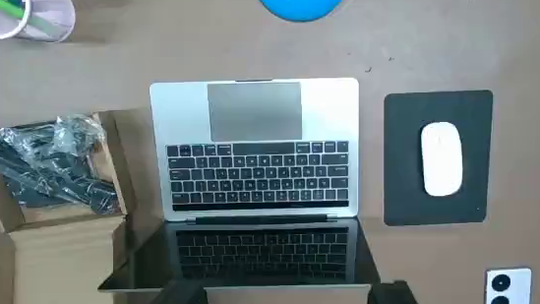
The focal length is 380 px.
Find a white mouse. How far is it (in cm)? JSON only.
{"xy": [442, 152], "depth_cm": 55.8}
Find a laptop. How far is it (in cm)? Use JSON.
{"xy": [258, 154], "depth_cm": 57.9}
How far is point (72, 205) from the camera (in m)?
0.593
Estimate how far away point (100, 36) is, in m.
0.542
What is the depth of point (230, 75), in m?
0.555
